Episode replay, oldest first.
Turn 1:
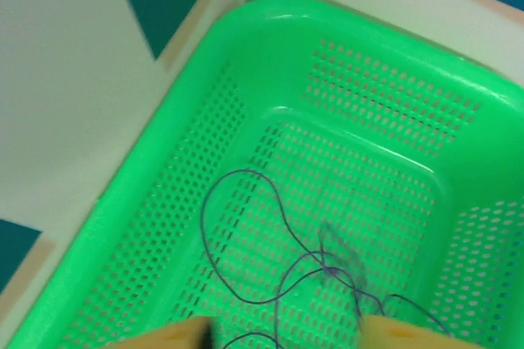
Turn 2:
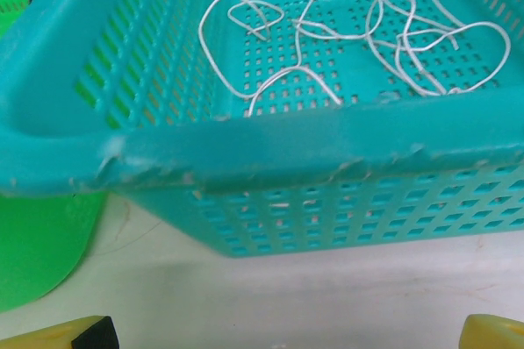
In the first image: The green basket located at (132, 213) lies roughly 14.2 centimeters from the fingertips.
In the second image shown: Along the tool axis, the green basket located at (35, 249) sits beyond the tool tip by 4.6 centimeters.
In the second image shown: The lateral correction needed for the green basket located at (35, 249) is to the left.
